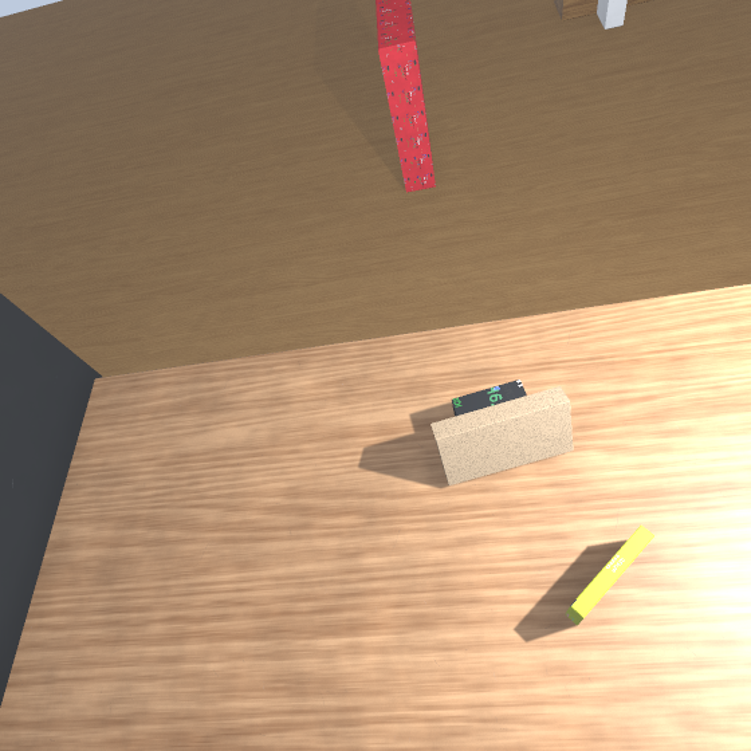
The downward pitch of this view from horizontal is 57 degrees.
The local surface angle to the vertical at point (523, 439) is 20 degrees.
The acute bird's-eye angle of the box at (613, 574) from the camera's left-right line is 42 degrees.
